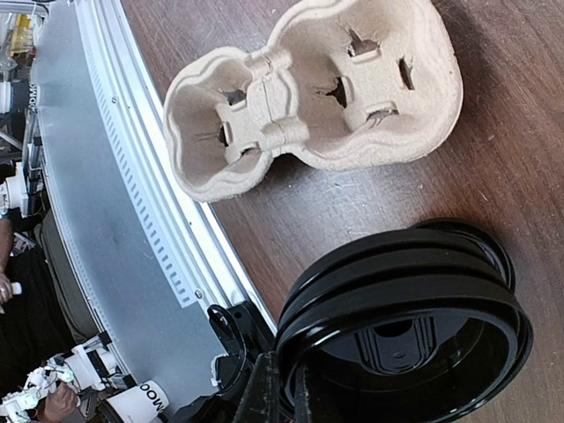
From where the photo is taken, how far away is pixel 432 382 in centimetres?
10.2

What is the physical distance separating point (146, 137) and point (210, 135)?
123 mm

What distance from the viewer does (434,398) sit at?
0.10m

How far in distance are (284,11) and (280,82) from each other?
85 mm

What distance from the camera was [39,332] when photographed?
0.63 meters

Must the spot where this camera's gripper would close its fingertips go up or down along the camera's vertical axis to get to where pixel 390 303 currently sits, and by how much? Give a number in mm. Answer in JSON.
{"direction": "up", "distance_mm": 33}

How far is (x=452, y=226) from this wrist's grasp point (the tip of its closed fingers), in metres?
0.12

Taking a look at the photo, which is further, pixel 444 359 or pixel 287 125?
pixel 287 125

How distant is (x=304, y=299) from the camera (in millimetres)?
85

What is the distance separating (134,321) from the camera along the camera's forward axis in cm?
43.5

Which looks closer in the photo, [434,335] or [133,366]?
[434,335]

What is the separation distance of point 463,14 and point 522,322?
17.3 cm

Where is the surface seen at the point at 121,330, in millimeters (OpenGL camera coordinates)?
(-321, -234, -489)

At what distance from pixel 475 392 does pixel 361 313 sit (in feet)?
0.24

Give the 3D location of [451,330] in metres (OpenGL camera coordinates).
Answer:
(0.061, -0.045, -0.093)

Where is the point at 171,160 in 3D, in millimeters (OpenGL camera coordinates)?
(-93, 39, -228)

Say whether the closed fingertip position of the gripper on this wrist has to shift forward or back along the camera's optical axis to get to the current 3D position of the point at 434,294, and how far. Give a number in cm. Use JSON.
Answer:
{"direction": "back", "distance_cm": 3.0}

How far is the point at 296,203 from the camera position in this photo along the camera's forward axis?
226 mm

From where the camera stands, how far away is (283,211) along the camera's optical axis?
234 mm

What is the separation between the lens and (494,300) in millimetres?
60

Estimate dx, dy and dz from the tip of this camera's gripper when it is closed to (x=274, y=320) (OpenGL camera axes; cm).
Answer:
(-1.2, -4.8, -17.2)

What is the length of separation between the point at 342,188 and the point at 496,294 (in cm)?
14.7

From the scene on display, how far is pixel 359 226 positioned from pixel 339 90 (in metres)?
0.10

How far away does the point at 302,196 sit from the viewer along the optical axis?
8.75 inches

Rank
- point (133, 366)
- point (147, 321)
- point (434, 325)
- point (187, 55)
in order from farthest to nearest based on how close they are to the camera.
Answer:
point (133, 366)
point (147, 321)
point (187, 55)
point (434, 325)

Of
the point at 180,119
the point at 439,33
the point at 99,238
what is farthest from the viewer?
the point at 99,238
